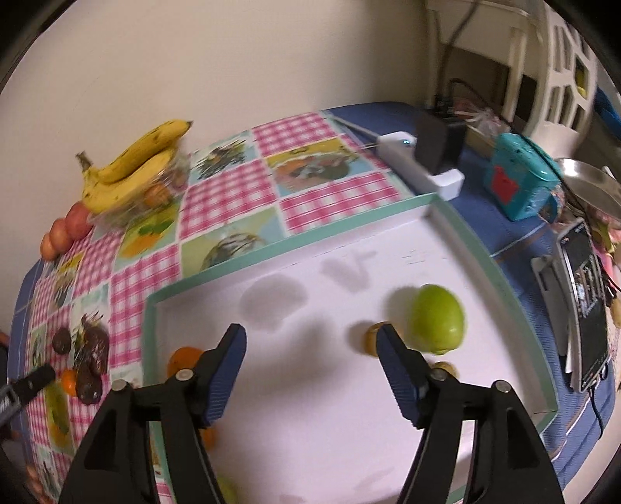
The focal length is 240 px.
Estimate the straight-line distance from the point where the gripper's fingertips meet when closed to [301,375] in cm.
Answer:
4.8

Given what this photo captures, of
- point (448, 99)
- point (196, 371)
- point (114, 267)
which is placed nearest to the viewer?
point (196, 371)

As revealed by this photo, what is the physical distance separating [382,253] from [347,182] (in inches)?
3.68

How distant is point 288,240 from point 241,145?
253mm

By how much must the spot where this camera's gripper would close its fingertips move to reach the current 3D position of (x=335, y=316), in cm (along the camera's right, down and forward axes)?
(1.8, 0.1, 4.6)

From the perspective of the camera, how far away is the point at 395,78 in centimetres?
35.0

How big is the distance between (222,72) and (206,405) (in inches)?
17.17

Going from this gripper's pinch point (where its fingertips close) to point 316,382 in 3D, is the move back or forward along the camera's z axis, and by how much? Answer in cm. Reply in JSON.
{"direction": "forward", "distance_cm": 2.2}

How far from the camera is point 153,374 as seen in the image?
5.85 inches

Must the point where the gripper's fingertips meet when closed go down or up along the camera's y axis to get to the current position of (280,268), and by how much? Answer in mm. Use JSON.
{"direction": "up", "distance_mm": 34}

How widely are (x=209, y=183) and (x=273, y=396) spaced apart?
0.281 meters

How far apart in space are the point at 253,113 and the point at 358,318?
385 mm

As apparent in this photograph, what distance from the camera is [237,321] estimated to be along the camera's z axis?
18.4 centimetres

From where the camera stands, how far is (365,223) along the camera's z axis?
0.196 meters

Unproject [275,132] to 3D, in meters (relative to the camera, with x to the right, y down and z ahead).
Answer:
(-0.055, -0.220, 0.346)

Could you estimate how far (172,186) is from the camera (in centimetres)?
27.9

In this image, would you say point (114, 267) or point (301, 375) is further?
point (114, 267)

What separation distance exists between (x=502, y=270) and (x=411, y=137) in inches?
7.72

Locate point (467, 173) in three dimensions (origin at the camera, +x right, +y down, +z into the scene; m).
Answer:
(0.209, -0.122, 0.247)

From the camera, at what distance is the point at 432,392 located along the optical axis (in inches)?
2.59

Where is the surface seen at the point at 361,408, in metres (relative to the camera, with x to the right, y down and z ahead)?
(0.035, 0.095, 0.136)

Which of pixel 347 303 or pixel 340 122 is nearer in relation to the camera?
pixel 347 303

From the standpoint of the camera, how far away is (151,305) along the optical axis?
18.0 cm

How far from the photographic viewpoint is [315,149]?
304mm

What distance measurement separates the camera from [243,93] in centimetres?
31.9

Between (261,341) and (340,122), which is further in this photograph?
(340,122)

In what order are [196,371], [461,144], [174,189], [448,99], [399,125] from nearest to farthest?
[196,371], [448,99], [461,144], [174,189], [399,125]
